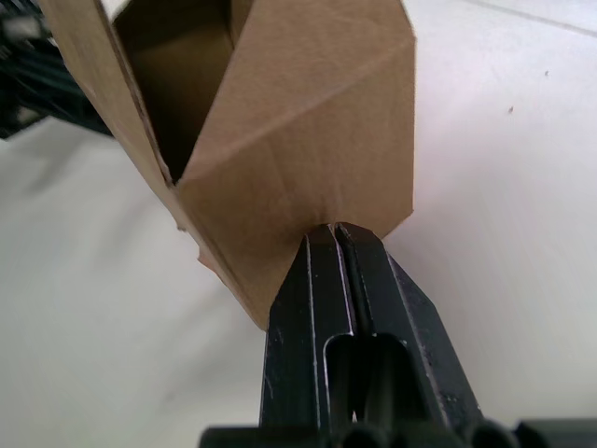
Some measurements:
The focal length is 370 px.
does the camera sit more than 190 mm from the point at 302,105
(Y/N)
N

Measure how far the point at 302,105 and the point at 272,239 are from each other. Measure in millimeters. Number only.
32

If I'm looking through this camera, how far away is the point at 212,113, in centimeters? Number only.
7.2

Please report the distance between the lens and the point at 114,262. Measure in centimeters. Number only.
14.3

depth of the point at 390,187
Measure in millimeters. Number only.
113

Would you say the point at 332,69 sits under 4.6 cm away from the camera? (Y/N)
N

